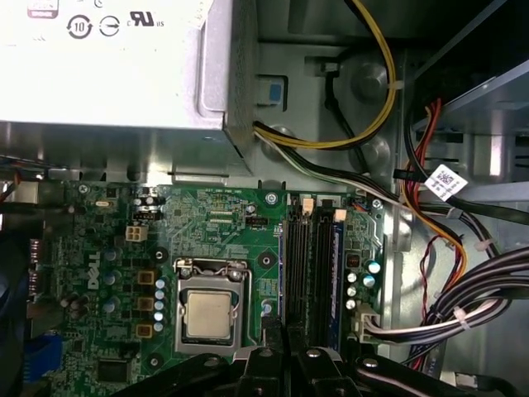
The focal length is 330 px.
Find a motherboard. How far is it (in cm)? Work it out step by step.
Pixel: (166, 275)
Endpoints: (50, 288), (379, 298)
Size in pixels = sqrt((379 - 50)^2 + (298 - 288)^2) = 329 px
Real size: about 22.9 cm
Depth = focal length * real size / size in pixels = 330 * 22.9 / 329 = 23.0 cm
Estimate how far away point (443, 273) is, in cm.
24.0
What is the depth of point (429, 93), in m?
0.183
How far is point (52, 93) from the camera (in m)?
0.088
